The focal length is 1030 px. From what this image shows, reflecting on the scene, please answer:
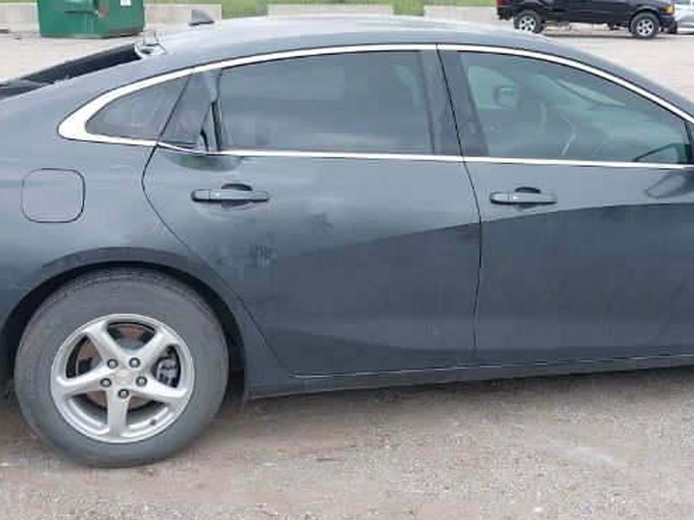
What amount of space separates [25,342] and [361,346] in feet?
3.78

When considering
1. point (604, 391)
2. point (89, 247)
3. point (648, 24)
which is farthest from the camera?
point (648, 24)

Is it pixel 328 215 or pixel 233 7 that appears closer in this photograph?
pixel 328 215

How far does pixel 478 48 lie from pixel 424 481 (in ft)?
5.31

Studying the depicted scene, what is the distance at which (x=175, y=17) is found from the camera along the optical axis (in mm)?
27101

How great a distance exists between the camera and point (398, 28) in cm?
402

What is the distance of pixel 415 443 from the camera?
3.87 meters

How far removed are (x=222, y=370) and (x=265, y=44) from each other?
1202mm

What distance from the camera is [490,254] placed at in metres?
3.72

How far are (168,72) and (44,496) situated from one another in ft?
4.98

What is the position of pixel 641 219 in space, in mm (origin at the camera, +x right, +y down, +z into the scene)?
(1116, -154, 3832)

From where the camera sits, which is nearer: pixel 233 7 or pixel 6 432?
pixel 6 432

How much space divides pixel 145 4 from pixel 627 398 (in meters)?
24.4

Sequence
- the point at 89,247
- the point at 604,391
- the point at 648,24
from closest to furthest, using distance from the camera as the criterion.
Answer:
the point at 89,247
the point at 604,391
the point at 648,24

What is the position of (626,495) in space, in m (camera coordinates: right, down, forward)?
(0.95, 0.80, 3.49)

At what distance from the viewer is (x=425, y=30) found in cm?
400

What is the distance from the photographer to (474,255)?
371 cm

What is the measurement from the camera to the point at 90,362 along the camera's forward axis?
360cm

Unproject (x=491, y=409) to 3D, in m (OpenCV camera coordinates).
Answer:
(0.59, 0.61, 4.16)

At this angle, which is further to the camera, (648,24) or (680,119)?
(648,24)

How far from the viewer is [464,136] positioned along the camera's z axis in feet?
12.4

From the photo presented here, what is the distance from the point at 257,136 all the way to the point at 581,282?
4.34 ft

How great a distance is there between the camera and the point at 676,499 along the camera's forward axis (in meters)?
3.46
